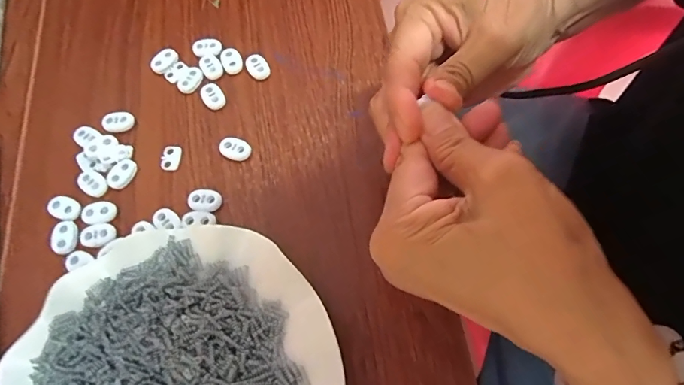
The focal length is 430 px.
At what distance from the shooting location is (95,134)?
12.51 inches

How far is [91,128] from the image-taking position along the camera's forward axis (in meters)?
0.321

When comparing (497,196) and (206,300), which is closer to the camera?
(497,196)

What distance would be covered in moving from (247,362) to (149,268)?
8.2 centimetres

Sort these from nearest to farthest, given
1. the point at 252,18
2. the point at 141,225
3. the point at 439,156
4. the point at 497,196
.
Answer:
the point at 497,196, the point at 439,156, the point at 141,225, the point at 252,18

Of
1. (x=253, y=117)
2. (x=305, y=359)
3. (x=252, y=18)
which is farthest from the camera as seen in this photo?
(x=252, y=18)

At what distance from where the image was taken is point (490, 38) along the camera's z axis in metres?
0.213

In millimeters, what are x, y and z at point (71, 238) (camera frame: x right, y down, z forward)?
(-181, 31, 293)

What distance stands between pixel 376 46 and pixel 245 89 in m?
0.108

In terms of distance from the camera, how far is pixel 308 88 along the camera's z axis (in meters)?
0.329

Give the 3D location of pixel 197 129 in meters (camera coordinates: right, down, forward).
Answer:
(-0.108, -0.047, 0.324)

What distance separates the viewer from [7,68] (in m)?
0.354

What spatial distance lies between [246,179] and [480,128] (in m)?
0.169

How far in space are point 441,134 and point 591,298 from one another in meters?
0.087

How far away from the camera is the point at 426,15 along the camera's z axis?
8.81 inches

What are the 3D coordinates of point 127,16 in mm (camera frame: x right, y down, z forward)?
(-183, -150, 367)

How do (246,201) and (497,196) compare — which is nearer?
(497,196)

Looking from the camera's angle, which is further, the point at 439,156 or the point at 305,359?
the point at 305,359

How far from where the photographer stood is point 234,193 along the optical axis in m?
0.300

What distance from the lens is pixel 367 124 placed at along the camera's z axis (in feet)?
1.020

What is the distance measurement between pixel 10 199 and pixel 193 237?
0.152 m

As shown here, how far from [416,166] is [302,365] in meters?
0.132

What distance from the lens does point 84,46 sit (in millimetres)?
355
